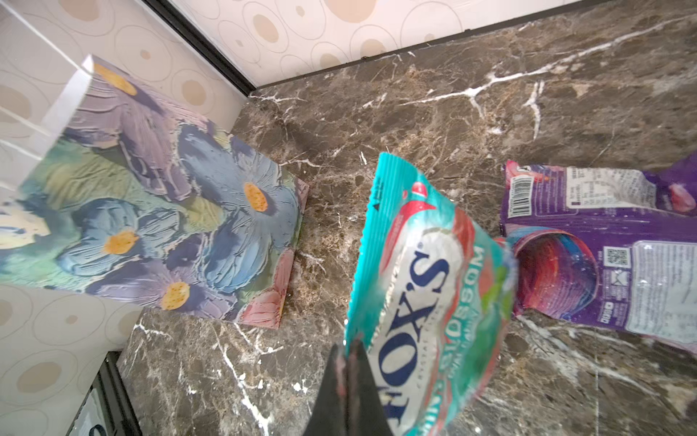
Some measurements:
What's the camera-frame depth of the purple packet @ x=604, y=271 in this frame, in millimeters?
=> Around 158 mm.
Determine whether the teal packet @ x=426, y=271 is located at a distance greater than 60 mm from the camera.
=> yes
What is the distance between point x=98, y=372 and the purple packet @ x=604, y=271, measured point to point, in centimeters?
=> They're about 91.1 cm apart.
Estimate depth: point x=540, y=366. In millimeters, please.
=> The camera is 190 mm from point x=540, y=366.
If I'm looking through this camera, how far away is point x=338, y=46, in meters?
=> The depth is 0.500 m.
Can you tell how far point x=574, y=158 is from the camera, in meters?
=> 0.227 m or so.
